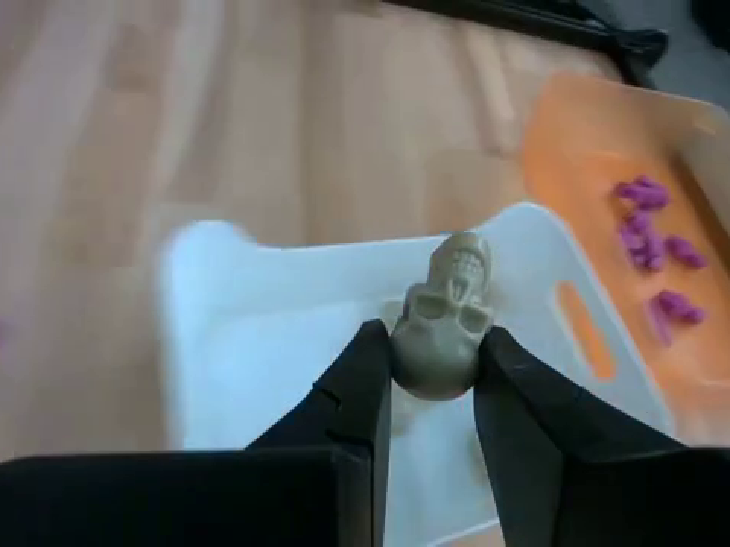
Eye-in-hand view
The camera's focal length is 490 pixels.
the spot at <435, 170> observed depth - 37 cm
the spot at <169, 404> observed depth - 24 cm
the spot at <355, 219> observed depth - 33 cm
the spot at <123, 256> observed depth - 28 cm
